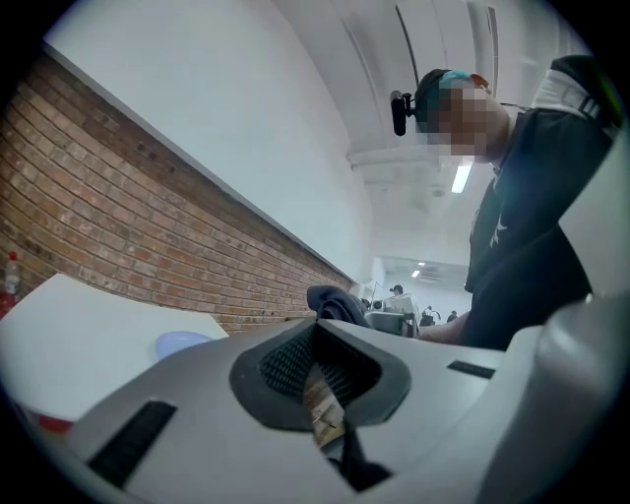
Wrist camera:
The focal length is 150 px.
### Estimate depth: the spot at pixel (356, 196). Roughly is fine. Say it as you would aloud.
Seven feet

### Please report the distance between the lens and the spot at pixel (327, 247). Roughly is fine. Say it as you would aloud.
Five feet

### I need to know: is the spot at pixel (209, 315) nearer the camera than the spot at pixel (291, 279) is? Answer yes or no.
Yes

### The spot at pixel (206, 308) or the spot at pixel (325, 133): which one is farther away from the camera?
The spot at pixel (325, 133)

